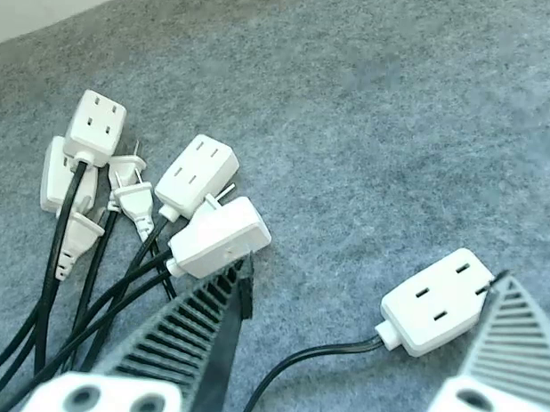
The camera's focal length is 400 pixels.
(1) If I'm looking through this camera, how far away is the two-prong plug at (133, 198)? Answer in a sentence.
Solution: The two-prong plug at (133, 198) sits about 0.266 meters away.
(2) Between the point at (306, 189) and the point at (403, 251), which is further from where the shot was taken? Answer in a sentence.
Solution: My answer is the point at (306, 189).
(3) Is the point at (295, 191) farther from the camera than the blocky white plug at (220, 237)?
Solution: yep
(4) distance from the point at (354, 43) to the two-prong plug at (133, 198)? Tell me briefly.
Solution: Approximately 0.208 meters.
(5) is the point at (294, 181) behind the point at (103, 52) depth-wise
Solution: nope
